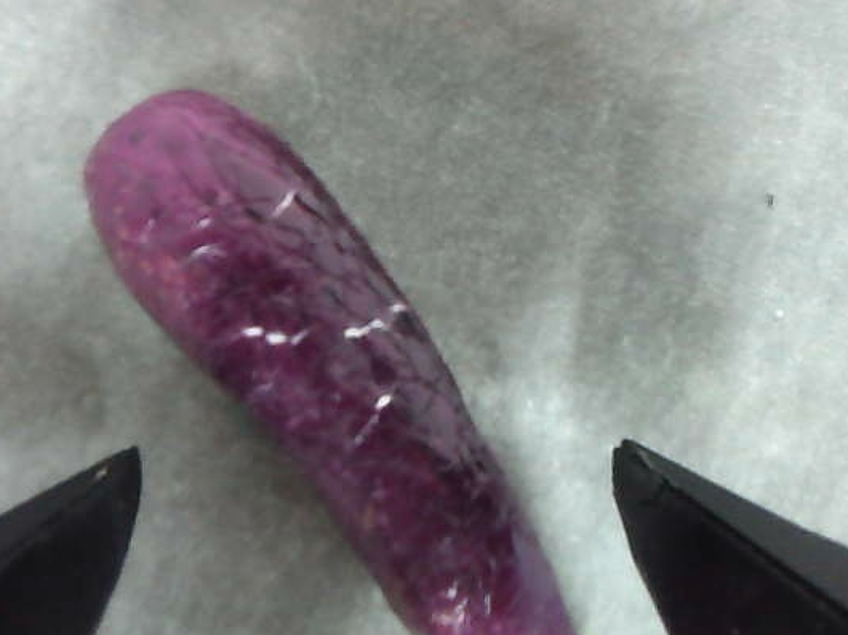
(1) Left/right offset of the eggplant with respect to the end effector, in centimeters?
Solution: 1.0 centimetres left
